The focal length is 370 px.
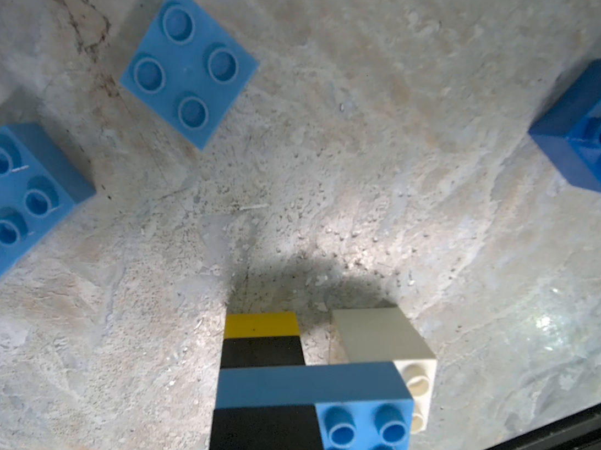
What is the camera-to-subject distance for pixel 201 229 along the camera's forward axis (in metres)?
0.14

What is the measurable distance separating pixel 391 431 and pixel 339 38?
0.384 feet

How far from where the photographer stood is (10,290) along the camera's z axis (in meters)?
0.14

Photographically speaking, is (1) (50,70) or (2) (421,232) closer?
(1) (50,70)

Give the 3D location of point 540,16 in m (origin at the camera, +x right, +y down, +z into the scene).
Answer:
(0.077, -0.062, 0.137)

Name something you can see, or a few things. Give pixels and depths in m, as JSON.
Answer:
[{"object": "light-blue square", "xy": [189, 65], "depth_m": 0.108}]

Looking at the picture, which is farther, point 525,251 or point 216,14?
point 525,251

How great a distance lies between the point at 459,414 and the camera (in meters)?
0.19

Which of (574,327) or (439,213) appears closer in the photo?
(439,213)

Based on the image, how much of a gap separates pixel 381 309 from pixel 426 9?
0.10m

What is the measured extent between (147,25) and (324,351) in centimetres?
13.6

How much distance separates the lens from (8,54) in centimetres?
11.8

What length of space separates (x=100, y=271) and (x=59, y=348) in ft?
0.14

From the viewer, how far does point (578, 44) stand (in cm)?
14.1

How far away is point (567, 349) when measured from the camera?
18.0 centimetres

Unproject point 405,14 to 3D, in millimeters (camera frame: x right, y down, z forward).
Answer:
(33, -62, 131)

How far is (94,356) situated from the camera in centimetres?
15.2

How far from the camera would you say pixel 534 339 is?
17.6 centimetres
